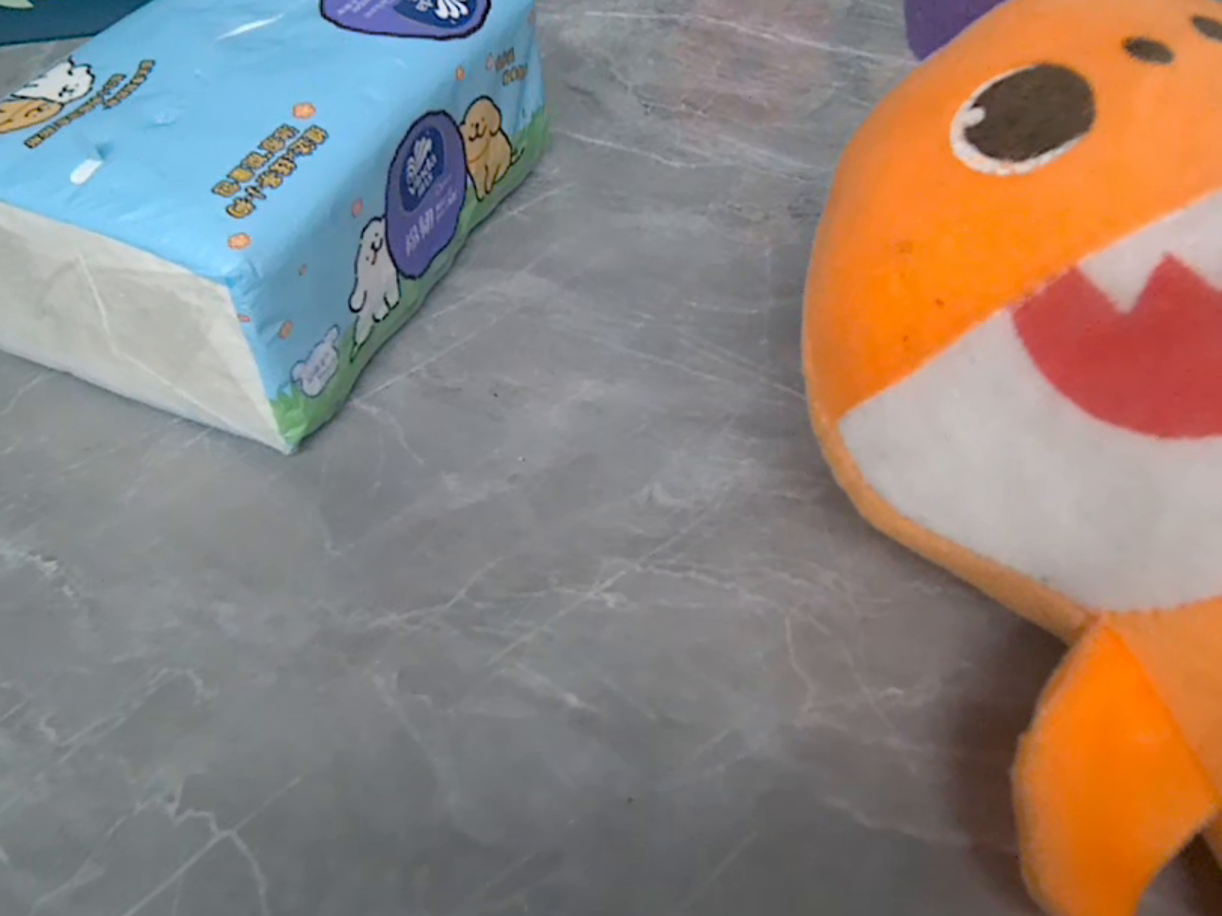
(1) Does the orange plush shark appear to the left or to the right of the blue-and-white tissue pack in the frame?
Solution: right
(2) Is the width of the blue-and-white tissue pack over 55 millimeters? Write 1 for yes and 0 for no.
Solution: 1
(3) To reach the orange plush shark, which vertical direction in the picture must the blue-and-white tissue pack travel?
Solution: down
